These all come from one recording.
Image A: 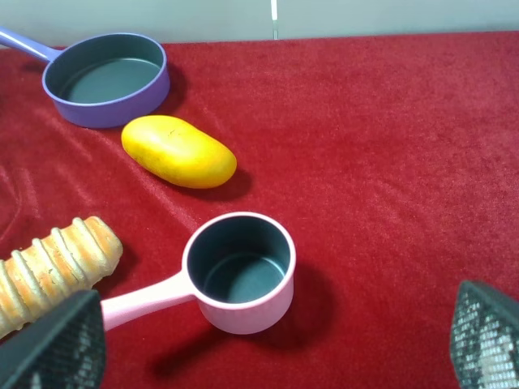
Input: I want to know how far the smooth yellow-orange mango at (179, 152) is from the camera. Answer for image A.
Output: ~0.462 m
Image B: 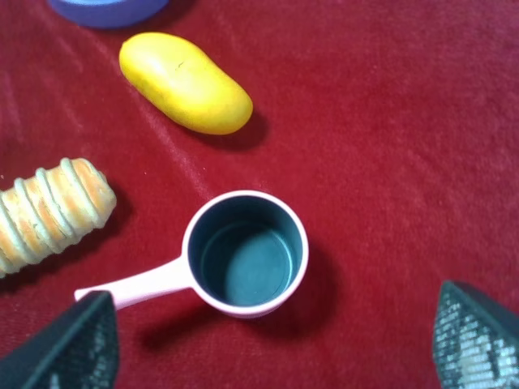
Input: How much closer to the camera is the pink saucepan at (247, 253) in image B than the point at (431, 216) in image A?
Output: 0.067 m
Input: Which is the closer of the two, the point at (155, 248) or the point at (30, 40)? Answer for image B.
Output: The point at (155, 248)
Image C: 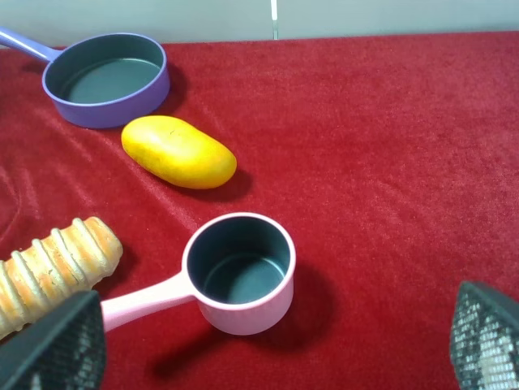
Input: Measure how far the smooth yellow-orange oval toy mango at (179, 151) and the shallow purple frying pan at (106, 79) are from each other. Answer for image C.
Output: ~0.222 m
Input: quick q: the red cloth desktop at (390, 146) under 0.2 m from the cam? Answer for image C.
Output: Nope
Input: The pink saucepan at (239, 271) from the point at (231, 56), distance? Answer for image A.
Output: ~0.327 m
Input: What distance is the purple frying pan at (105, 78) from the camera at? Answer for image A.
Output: ~0.620 m
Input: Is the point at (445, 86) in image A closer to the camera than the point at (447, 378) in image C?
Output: Nope
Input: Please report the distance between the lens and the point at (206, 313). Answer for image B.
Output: ~0.379 m
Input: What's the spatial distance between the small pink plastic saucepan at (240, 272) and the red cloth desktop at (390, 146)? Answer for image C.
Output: ~0.214 m
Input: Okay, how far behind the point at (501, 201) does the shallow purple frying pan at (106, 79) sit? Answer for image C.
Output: ~0.153 m
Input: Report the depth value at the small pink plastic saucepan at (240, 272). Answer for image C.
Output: ~0.431 m
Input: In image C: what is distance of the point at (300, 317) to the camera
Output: ~0.404 m
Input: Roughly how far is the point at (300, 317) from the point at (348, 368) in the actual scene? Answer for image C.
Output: ~0.053 m
